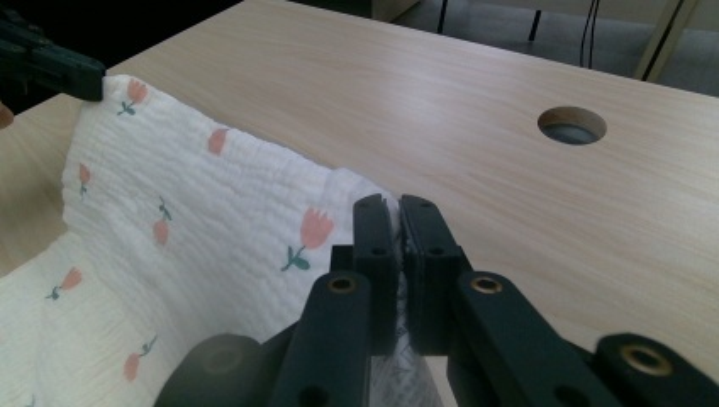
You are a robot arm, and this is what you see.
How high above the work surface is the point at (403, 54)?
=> Its height is 0 mm.
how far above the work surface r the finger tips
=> The tips are 114 mm up.
